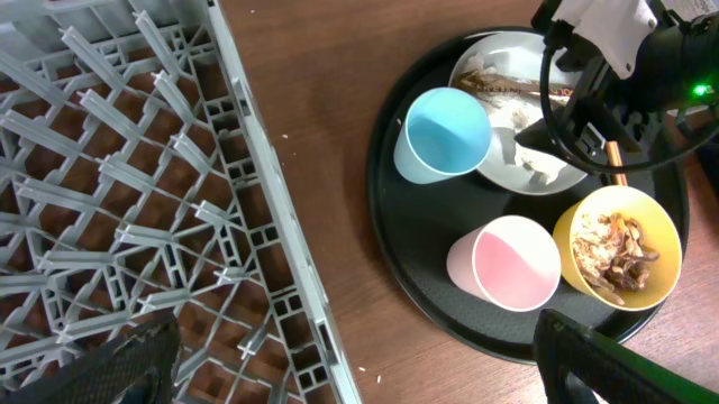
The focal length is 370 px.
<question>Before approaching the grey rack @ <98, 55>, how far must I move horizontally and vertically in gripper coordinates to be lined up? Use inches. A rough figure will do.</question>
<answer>9 inches to the left and 2 inches up</answer>
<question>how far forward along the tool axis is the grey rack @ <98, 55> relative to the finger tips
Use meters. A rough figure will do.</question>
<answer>0.26 meters</answer>
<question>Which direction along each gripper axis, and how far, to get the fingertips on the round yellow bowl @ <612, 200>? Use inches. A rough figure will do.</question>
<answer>10 inches to the right, 4 inches down and 11 inches forward</answer>
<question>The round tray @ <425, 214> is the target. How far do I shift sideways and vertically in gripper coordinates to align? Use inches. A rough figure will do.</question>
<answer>3 inches to the right and 4 inches down</answer>
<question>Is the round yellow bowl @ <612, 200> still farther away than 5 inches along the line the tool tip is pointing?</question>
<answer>yes</answer>
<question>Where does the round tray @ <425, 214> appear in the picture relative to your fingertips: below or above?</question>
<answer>above</answer>
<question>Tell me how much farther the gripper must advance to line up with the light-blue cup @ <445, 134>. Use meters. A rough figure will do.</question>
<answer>0.28 meters</answer>
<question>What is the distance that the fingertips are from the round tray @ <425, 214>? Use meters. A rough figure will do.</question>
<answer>0.29 meters</answer>
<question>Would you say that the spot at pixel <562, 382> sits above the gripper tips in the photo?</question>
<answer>no</answer>
